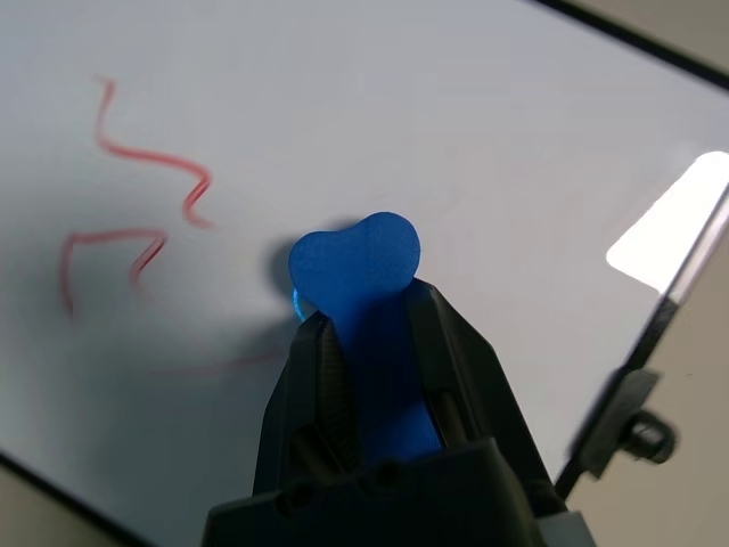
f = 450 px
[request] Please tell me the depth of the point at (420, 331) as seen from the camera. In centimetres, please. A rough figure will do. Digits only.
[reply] 10
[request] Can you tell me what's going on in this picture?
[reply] A black gripper holds a blue object over a white board with red squiggly marks on it.
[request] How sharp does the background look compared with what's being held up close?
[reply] Softer and a bit blurry
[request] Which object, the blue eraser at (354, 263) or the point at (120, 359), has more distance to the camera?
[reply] point at (120, 359)
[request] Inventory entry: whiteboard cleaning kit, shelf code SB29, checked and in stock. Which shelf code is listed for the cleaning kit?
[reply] The shelf code listed is SB29.
